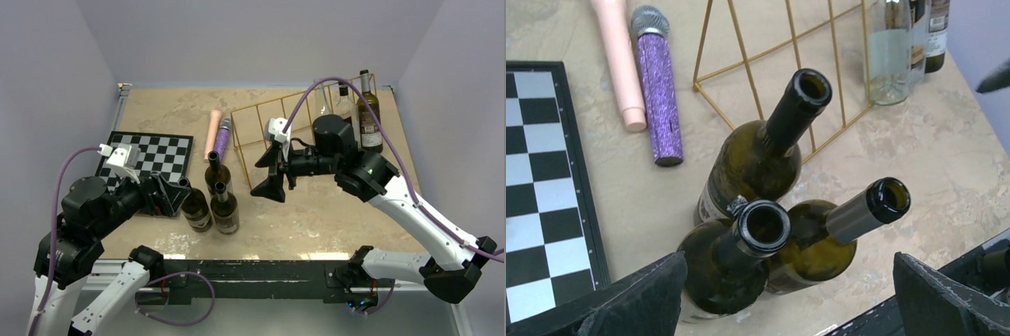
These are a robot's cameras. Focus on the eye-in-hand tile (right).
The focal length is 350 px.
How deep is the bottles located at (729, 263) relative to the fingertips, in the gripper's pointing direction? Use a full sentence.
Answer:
For the fingertips to be even with the bottles located at (729, 263), the arm must advance 35 millimeters.
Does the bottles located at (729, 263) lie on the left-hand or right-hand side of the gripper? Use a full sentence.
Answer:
To bring the tool in line with the bottles located at (729, 263), nudge it left.
